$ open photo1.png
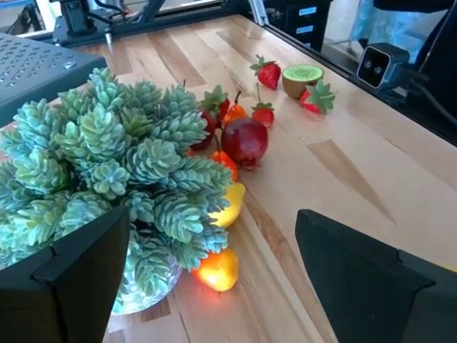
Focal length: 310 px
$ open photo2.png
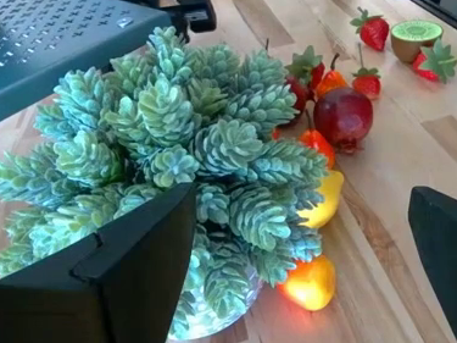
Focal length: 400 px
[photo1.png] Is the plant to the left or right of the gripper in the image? left
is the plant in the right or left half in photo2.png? left
